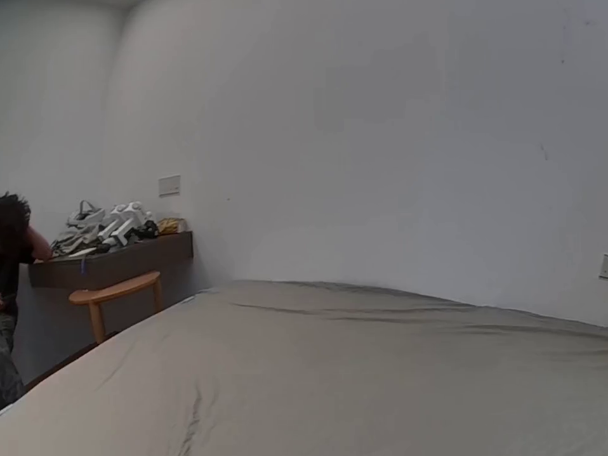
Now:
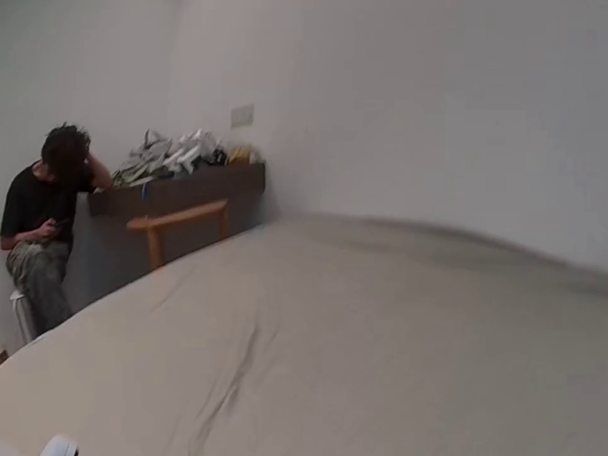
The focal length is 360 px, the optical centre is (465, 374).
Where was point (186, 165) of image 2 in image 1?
[120, 238]
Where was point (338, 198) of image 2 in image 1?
[261, 263]
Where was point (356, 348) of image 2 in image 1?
[284, 405]
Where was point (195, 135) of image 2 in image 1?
[128, 207]
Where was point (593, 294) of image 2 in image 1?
[495, 331]
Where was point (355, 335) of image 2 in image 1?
[282, 393]
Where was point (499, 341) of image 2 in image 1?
[405, 385]
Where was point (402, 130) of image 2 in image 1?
[314, 196]
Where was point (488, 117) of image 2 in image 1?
[390, 179]
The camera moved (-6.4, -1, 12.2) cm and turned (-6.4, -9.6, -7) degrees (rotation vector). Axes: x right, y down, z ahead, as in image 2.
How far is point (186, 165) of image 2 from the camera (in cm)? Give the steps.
Match in image 1: (120, 238)
Lens distortion: too large to triangulate
Depth ≈ 102.6 cm
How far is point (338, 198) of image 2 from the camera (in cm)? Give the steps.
Match in image 1: (261, 263)
Lens distortion: too large to triangulate
Depth ≈ 137.1 cm
